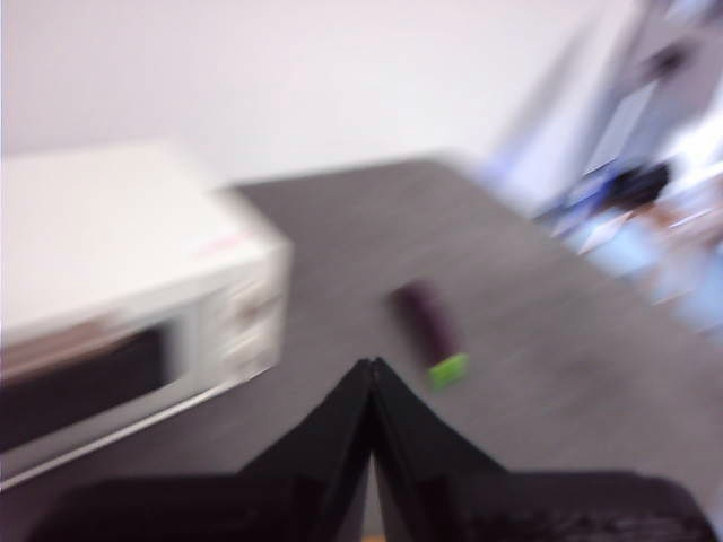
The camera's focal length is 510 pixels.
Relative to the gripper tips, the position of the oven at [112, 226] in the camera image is higher.
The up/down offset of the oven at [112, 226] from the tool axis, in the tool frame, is 1.6 inches down.
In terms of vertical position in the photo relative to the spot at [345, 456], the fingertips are further up.
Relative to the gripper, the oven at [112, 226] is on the left.
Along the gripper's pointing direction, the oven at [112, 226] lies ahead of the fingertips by 11.6 inches.
